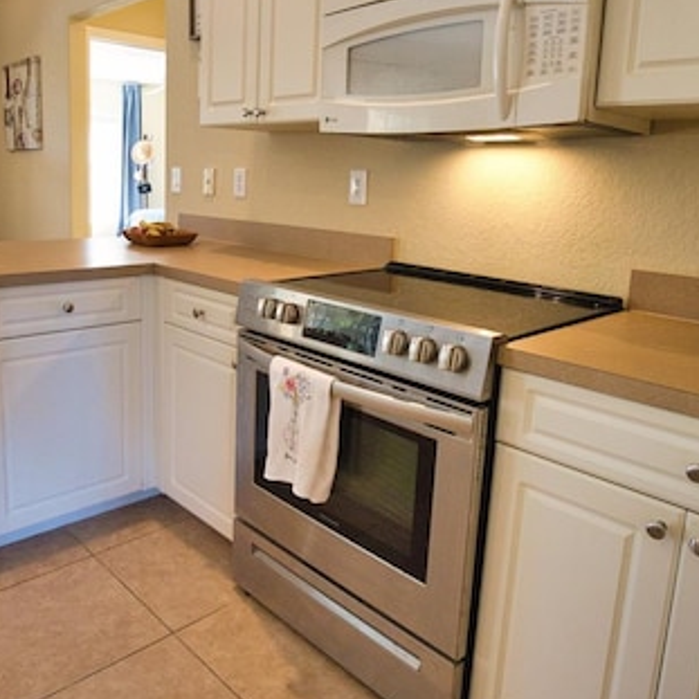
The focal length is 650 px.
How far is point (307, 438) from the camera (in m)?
1.588
